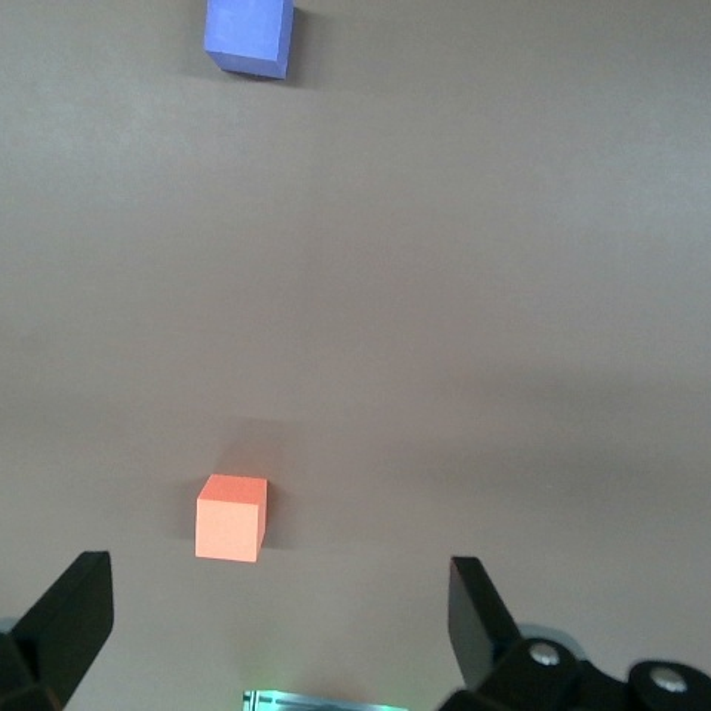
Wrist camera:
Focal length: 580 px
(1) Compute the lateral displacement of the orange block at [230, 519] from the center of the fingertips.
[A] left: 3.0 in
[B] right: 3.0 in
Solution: [A]
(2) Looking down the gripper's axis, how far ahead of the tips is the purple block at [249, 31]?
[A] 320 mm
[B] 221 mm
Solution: [A]
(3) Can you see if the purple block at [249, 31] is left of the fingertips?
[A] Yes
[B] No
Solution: [A]
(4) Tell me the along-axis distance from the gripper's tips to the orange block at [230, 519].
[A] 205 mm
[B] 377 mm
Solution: [B]
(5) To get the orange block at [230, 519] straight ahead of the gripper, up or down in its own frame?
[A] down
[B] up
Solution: [A]
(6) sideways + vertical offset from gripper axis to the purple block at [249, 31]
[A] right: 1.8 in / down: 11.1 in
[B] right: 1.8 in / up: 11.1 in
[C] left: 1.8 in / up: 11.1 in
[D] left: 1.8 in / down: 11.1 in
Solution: [C]
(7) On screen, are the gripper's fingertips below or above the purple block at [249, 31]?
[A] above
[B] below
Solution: [B]
